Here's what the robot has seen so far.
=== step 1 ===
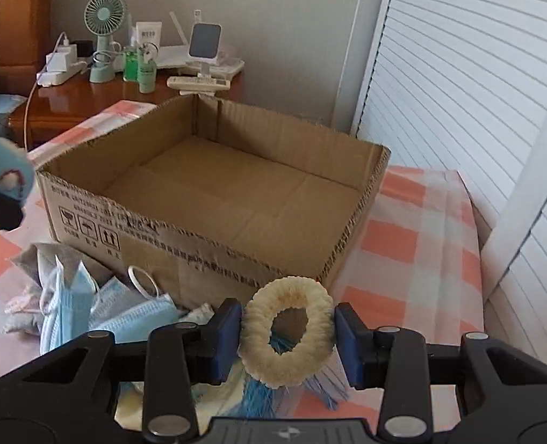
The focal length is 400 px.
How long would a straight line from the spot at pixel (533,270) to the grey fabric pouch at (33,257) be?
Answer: Just about 46.1 cm.
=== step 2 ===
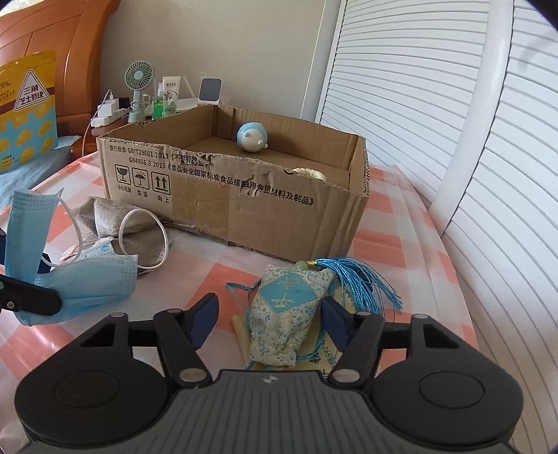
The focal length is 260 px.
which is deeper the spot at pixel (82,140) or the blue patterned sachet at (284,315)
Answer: The spot at pixel (82,140) is the farther one.
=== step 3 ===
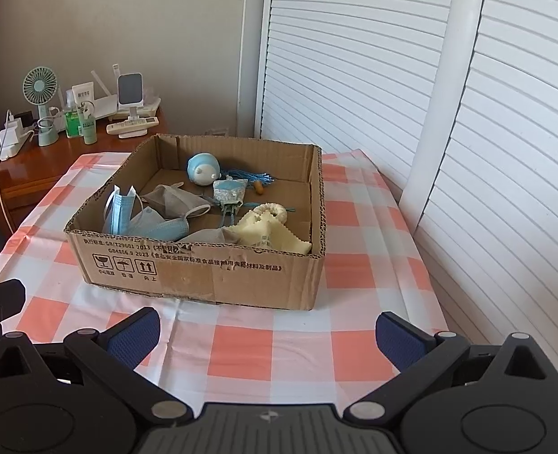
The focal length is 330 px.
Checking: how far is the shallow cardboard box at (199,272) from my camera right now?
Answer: The shallow cardboard box at (199,272) sits about 30.4 cm away.
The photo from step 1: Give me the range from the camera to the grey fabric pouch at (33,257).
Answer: Its depth is about 29.2 cm.
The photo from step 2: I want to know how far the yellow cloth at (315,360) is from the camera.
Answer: The yellow cloth at (315,360) sits about 14.3 cm away.
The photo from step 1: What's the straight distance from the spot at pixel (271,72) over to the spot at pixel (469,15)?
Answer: I get 63.1 cm.
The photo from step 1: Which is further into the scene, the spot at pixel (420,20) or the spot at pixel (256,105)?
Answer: The spot at pixel (256,105) sits farther back.
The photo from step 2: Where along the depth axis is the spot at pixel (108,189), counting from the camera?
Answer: Maybe 23.7 cm.
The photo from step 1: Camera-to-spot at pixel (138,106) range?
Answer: That's 61.2 cm.
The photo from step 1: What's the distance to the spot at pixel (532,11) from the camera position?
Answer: About 36.5 cm from the camera.
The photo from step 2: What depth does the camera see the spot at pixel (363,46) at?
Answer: 58.2 cm or so.
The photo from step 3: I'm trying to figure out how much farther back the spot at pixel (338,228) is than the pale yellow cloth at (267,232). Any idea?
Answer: Just about 7.8 cm.
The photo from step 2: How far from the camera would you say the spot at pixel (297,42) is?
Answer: Estimated at 78.3 cm.
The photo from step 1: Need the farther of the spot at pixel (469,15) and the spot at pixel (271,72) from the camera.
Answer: The spot at pixel (271,72) sits farther back.
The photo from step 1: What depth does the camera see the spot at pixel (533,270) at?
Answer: Around 33.6 cm.
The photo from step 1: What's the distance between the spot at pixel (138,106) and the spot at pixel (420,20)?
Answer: 56.9 cm
